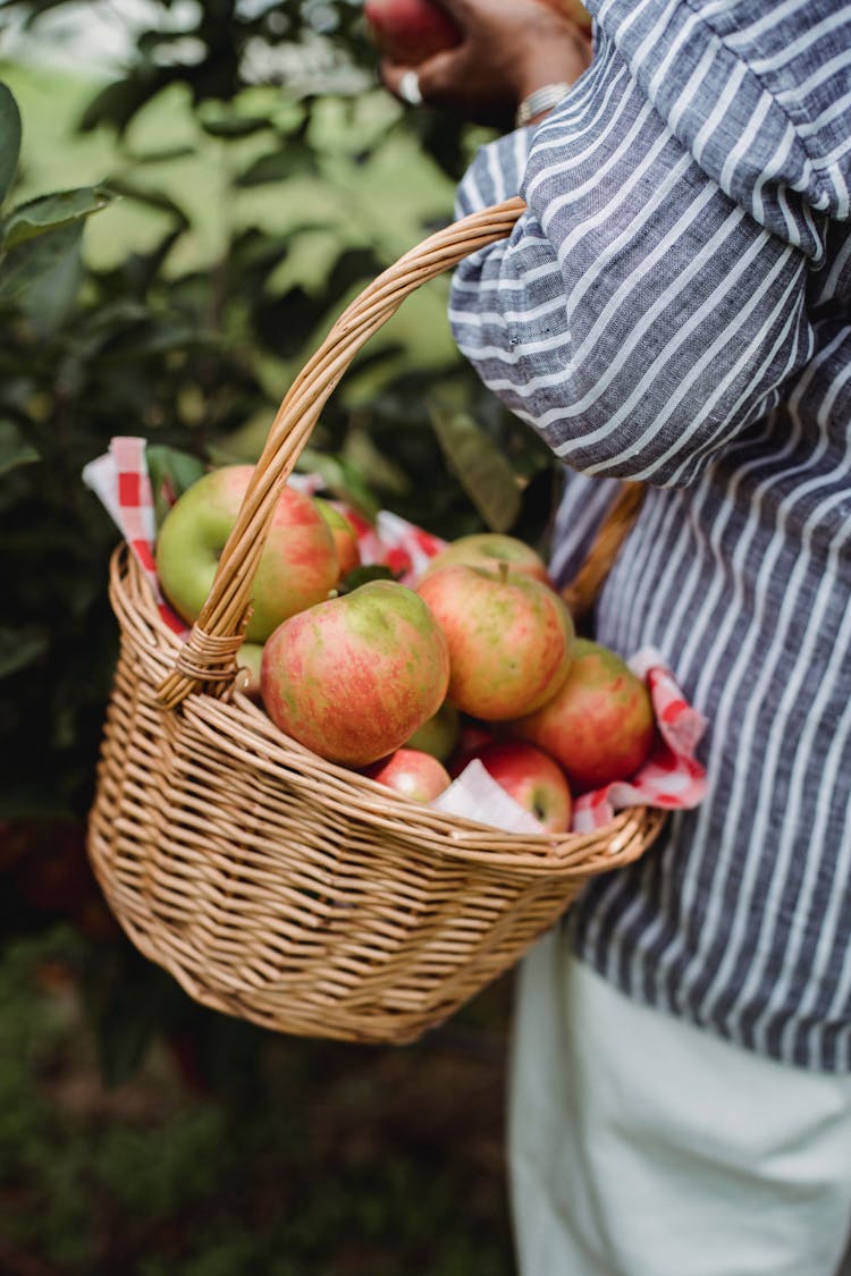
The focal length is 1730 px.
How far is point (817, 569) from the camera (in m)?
0.725
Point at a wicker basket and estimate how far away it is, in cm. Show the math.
Location: (294, 819)
Endpoints: (326, 1037), (338, 322)
Size in the image = sqrt((338 - 326)**2 + (1037 - 322)**2) = 715 px
True size ~ 29.9 cm
Distance = focal length * true size / size in the image = 1730 * 29.9 / 715 = 72.3 cm
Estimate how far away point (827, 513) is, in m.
0.708
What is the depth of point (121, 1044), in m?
0.997
